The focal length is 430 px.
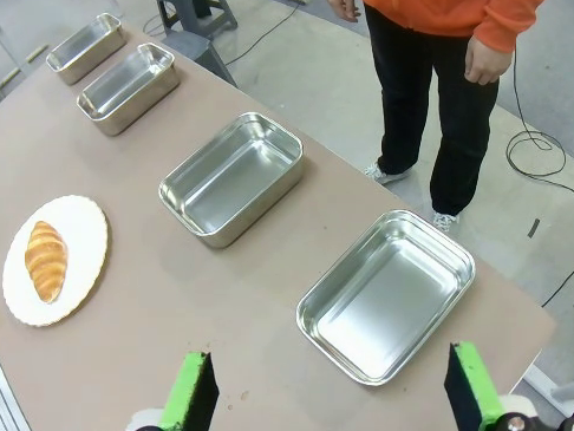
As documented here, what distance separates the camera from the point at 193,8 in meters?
2.053

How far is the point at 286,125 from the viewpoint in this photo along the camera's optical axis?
645 millimetres

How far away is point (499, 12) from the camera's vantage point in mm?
634

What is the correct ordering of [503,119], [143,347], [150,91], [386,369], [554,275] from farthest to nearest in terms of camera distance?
[503,119] > [554,275] > [150,91] > [143,347] > [386,369]

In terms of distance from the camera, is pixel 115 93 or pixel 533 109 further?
pixel 533 109

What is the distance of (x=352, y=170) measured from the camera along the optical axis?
0.583m

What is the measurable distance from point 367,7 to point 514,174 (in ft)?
3.229

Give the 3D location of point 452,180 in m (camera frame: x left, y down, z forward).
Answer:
(-0.520, -0.116, 1.268)

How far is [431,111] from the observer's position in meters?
1.789

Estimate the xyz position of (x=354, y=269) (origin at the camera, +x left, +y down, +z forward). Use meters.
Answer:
(-0.079, 0.063, 0.487)

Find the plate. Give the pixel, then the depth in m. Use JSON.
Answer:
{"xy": [79, 226], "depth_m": 0.624}

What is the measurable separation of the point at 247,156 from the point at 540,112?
1643mm

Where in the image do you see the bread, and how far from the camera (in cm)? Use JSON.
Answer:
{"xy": [44, 261], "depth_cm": 56.5}

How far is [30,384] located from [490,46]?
0.964m

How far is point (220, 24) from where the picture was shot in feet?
7.577

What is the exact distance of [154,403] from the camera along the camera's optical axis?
0.472 metres

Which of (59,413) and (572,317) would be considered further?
(572,317)

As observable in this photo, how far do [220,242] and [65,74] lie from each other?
60.0cm

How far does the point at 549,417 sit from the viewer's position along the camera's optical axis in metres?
1.054
